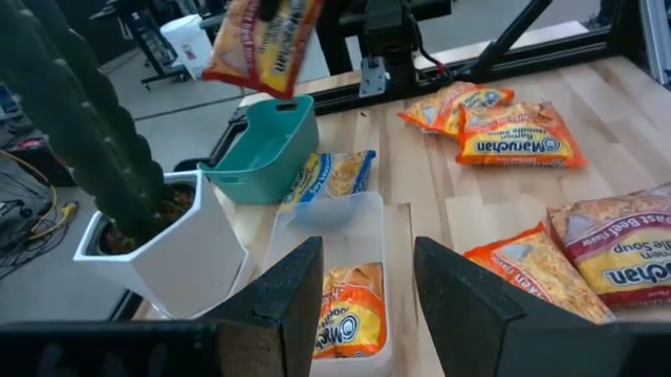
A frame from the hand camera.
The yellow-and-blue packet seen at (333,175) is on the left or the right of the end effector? left
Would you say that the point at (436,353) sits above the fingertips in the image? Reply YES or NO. NO
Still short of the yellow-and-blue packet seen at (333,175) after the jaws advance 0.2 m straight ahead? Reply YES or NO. YES
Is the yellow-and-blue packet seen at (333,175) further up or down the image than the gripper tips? up
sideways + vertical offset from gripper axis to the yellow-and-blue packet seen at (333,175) left by 0.018 m, then down by 0.085 m
